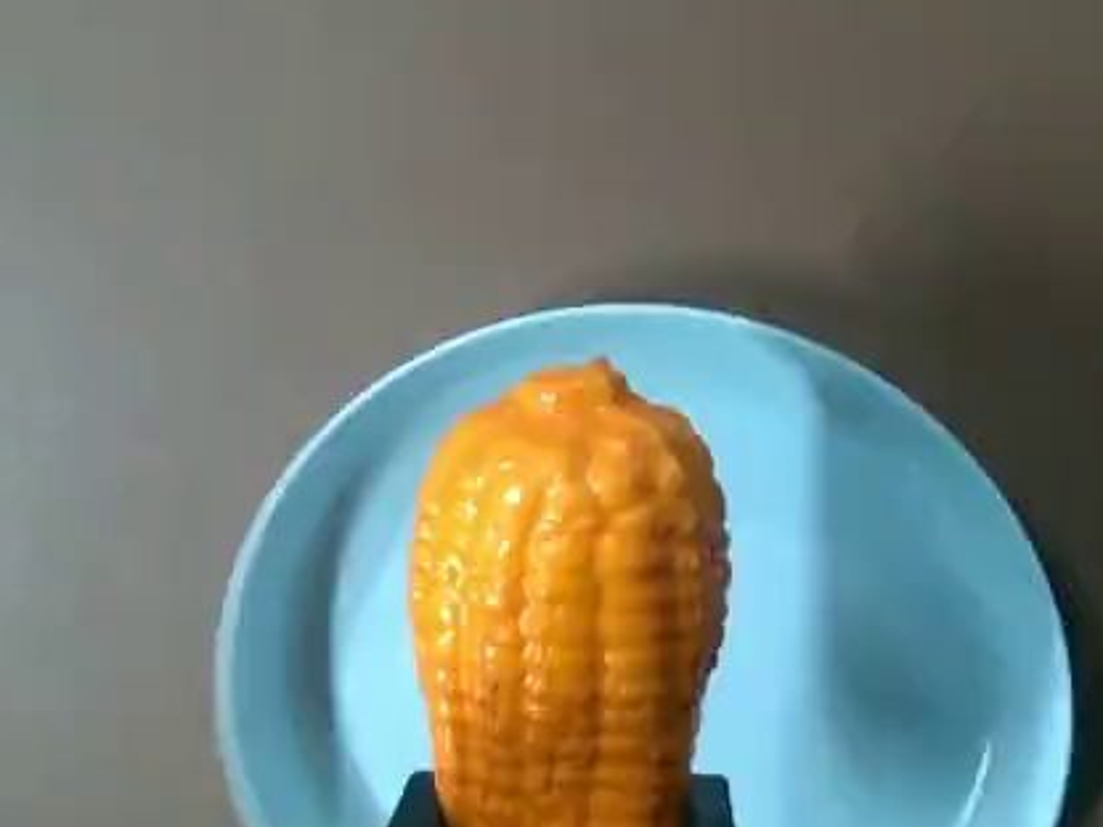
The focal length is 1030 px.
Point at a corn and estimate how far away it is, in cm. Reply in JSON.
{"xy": [568, 536], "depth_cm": 12.7}
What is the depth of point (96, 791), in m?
0.26
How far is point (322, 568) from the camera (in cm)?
23.7
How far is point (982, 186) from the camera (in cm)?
20.8
